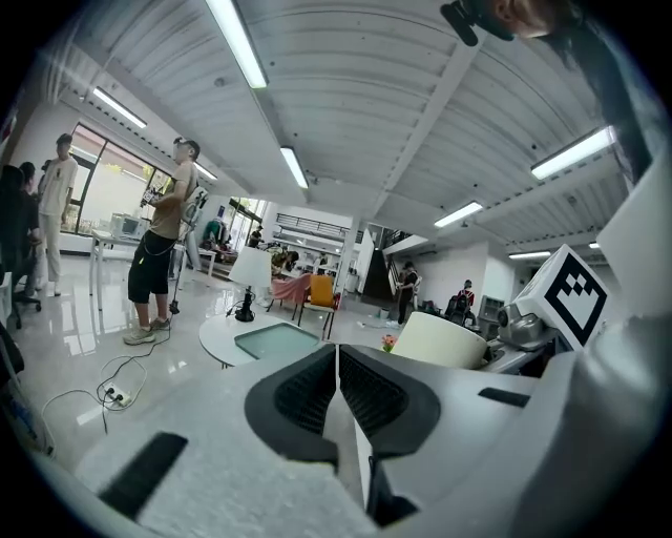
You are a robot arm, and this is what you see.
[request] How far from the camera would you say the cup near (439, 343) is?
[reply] 11 centimeters
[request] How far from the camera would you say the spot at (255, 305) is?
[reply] 270 centimeters
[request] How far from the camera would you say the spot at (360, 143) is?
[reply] 192 centimeters
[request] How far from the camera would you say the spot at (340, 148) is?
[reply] 212 centimeters
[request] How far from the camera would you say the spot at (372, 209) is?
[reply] 396 centimeters
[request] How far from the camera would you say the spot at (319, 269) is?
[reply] 400 centimeters
